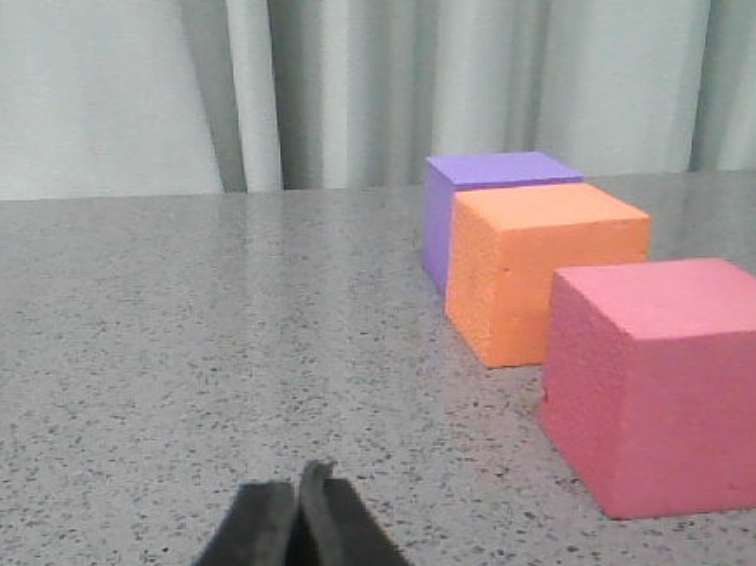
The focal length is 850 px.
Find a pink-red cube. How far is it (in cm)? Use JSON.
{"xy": [683, 373], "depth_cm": 23.4}
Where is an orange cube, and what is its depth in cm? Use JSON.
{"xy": [518, 234], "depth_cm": 32.8}
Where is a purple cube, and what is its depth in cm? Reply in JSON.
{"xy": [452, 173], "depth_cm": 41.4}
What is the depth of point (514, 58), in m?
0.641
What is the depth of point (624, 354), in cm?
23.6
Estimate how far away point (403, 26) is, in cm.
63.3
